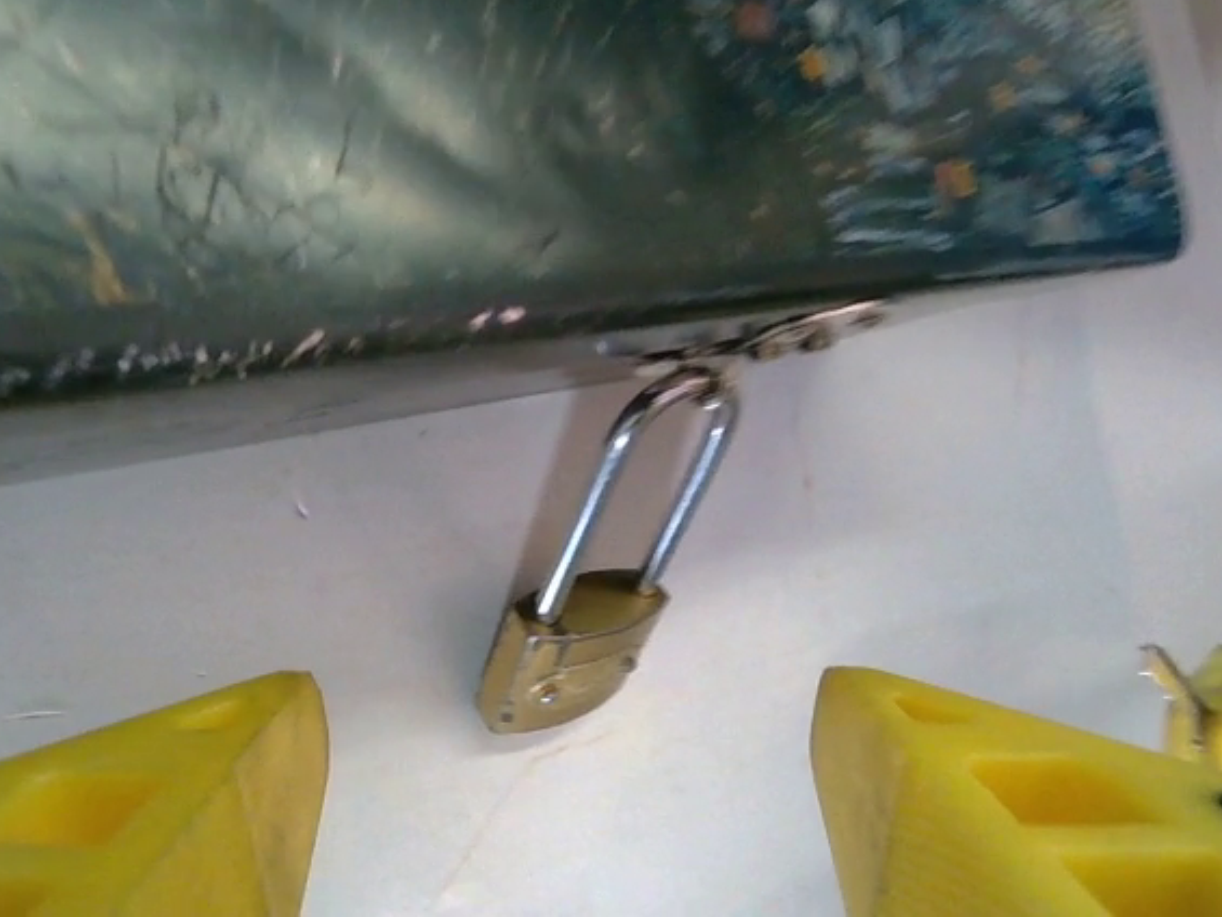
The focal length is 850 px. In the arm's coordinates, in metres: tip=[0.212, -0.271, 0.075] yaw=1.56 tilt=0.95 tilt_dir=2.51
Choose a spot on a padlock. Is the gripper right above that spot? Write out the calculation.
Padlock: pixel (569, 641)
Where the gripper would land: (345, 680)
Error right in the picture ≈ 0.027 m
Error up in the picture ≈ 0.006 m
Picture right, in the arm's axes = (cos(yaw), sin(yaw)) = (cos(1.56), sin(1.56)) = (0.011, 1.000)
Picture up, in the arm's axes = (-sin(yaw), cos(yaw)) = (-1.000, 0.011)
Move = error right × picture right + error up × picture up = 0.027 × (0.011, 1.000) + 0.006 × (-1.000, 0.011) = (-0.006, 0.027) m
New position = tip + move = (0.212, -0.271) + (-0.006, 0.027) = (0.206, -0.244) m
Length of the move = √((-0.006)² + 0.027²) = 0.028 m
Lined up (within 0.02 m)? 0.028 ≥ 0.02, so no
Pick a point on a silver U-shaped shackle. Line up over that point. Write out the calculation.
Silver U-shaped shackle: pixel (706, 388)
Where the gripper would land: (345, 680)
Error right in the picture ≈ 0.026 m
Error up in the picture ≈ 0.041 m
Picture right, in the arm's axes = (cos(yaw), sin(yaw)) = (cos(1.56), sin(1.56)) = (0.011, 1.000)
Picture up, in the arm's axes = (-sin(yaw), cos(yaw)) = (-1.000, 0.011)
Move = error right × picture right + error up × picture up = 0.026 × (0.011, 1.000) + 0.041 × (-1.000, 0.011) = (-0.041, 0.026) m
New position = tip + move = (0.212, -0.271) + (-0.041, 0.026) = (0.171, -0.245) m
Length of the move = √((-0.041)² + 0.026²) = 0.049 m
Lined up before moving (within 0.02 m)? 0.049 ≥ 0.02, so no
